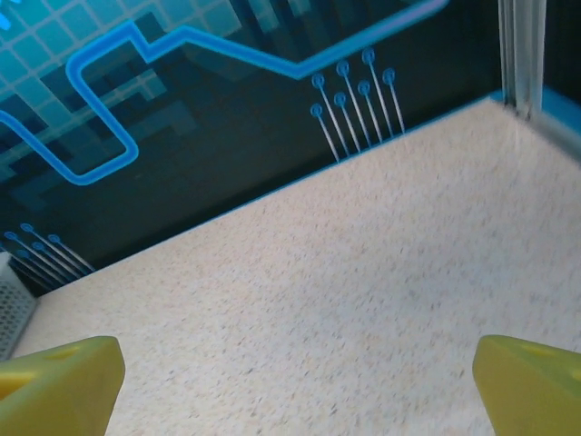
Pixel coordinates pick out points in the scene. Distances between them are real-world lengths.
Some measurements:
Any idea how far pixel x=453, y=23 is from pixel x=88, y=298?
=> Approximately 691 mm.
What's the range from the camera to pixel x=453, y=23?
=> It's roughly 458 mm from the lens.
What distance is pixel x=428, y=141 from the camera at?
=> 498 mm.
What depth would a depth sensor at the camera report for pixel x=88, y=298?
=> Looks like 597 mm.
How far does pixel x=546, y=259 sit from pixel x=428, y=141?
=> approx 235 mm
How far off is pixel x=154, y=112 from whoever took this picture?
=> Its depth is about 494 mm.
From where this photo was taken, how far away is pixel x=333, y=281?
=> Somewhere near 405 mm.
